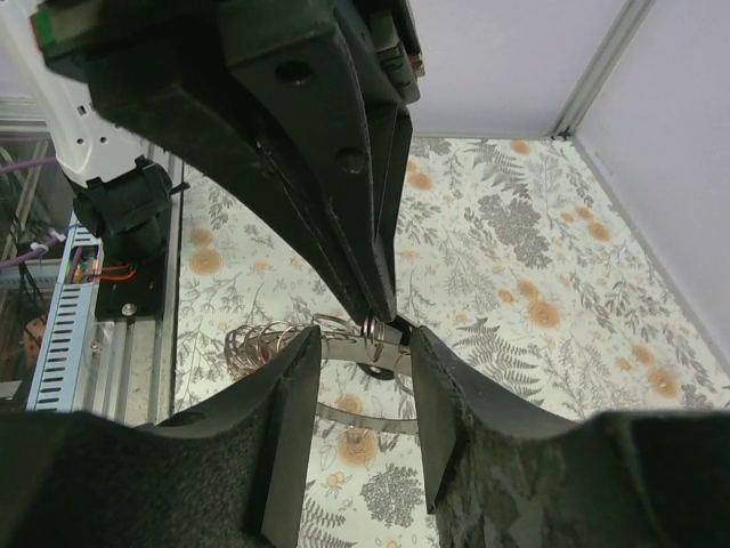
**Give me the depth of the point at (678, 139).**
Roughly 684 millimetres.

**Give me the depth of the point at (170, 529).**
Roughly 47 millimetres.

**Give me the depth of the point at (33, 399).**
Roughly 433 millimetres.

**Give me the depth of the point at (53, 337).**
Roughly 472 millimetres.

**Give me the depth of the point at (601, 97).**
Roughly 825 millimetres.

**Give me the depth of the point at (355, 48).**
Roughly 97 millimetres.

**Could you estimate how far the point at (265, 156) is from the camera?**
Close to 111 millimetres.

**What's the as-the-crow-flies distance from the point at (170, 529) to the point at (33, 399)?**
It's about 503 millimetres.

